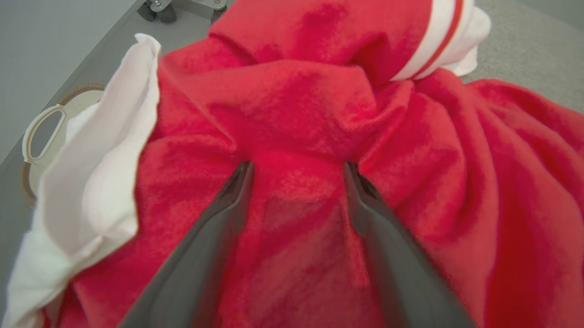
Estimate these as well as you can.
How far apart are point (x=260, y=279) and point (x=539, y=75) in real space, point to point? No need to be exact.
About 21 cm.

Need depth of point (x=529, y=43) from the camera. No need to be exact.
It's about 15 cm away.

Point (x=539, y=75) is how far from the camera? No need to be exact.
I'd estimate 14 cm.

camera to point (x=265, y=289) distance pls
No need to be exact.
It's roughly 8 cm from the lens.

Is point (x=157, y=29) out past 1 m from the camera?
no

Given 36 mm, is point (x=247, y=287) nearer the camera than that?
no

